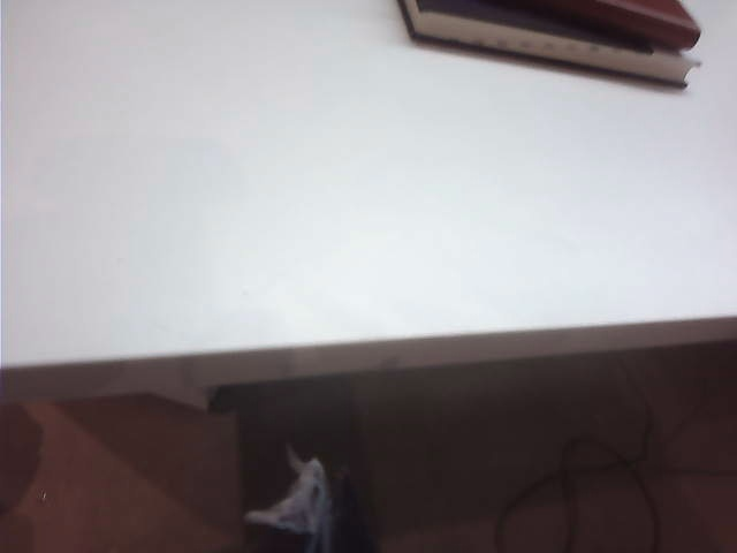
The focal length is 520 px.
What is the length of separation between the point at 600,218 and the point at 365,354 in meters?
0.166

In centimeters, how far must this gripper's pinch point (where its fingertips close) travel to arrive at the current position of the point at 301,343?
10.3

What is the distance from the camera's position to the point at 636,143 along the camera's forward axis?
1.164 feet

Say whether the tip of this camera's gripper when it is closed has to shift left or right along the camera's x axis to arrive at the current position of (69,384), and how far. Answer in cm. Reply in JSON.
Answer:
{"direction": "left", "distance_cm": 9.4}

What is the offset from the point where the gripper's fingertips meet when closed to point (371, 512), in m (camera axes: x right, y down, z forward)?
(-0.002, 0.356, 0.788)

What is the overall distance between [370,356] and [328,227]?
6.4 cm

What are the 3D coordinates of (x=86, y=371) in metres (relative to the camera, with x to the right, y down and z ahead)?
(-0.097, 0.031, 0.175)

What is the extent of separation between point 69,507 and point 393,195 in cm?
79.6

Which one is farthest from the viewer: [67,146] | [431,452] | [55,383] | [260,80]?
[431,452]

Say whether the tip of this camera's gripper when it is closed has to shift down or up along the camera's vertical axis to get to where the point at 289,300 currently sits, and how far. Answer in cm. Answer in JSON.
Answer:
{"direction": "up", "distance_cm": 2.9}

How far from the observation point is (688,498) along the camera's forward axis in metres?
1.055

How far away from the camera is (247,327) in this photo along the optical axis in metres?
0.194

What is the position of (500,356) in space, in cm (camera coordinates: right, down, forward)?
(5.4, 3.5, 23.3)

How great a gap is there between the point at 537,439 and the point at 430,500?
271 mm

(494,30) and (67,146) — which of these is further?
(494,30)

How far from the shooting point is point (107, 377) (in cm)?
17.9

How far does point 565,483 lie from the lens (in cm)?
100.9

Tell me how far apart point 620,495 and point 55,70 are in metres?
1.119

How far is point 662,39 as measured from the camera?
0.409m

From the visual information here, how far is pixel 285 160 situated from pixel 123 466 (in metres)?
0.763

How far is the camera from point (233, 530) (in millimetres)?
815

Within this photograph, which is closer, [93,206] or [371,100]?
[93,206]

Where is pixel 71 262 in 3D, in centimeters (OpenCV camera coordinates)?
(-11.3, -0.6, 19.4)

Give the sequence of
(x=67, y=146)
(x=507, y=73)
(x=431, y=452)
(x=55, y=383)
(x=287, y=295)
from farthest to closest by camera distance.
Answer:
(x=431, y=452)
(x=507, y=73)
(x=67, y=146)
(x=287, y=295)
(x=55, y=383)

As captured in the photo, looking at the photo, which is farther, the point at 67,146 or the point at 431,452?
the point at 431,452

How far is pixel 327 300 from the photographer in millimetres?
211

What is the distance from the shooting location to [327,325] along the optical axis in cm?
20.4
